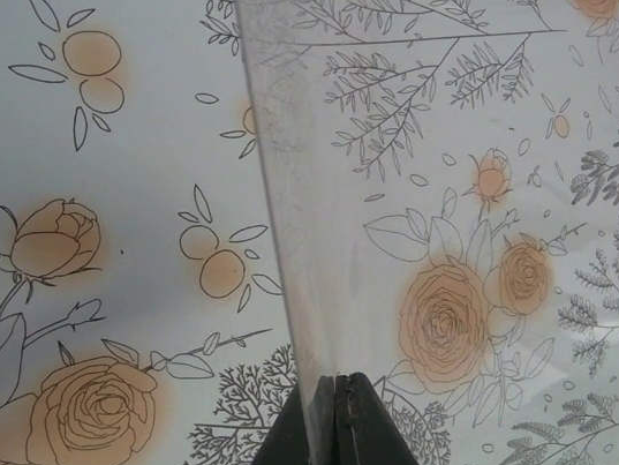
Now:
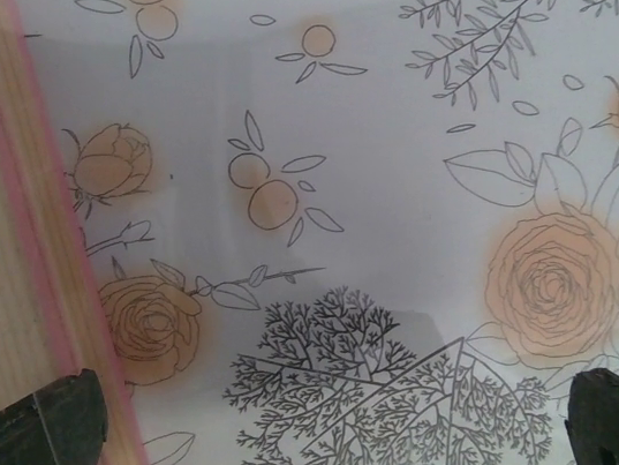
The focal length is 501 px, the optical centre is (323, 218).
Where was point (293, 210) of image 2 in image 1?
[241, 277]
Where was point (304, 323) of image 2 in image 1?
[255, 383]
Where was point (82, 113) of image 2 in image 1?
[19, 188]
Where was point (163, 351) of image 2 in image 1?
[117, 435]
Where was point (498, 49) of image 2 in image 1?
[397, 131]
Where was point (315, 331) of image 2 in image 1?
[265, 390]
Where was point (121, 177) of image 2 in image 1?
[66, 255]
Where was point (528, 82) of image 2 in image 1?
[419, 159]
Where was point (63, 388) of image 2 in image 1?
on the gripper
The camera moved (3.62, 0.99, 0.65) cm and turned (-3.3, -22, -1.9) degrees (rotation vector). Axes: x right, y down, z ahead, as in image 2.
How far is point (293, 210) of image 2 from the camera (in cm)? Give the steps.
Same point in image 1: (241, 277)
Lens distortion: small
Corrected for the turn = (241, 277) rotated by (3.3, 22, 1.9) degrees = (434, 249)
Shift in x = 434 - 293 = 141 px
Pixels from centre = 434 - 323 = 111 px
Depth = (focal length × move right - pixels from centre × move ahead) / shift = (501 × 3.62 - 111 × 0.65) / 141 = (1813.62 - 72.15) / 141 = 1741.47 / 141 = 12.4 cm
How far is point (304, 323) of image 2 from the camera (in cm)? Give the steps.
Same point in image 1: (255, 383)
Lens distortion: small
Corrected for the turn = (255, 383) rotated by (3.3, 22, 1.9) degrees = (445, 355)
Shift in x = 445 - 304 = 141 px
Pixels from centre = 445 - 323 = 122 px
Depth = (focal length × move right - pixels from centre × move ahead) / shift = (501 × 3.62 - 122 × 0.65) / 141 = (1813.62 - 79.3) / 141 = 1734.32 / 141 = 12.3 cm
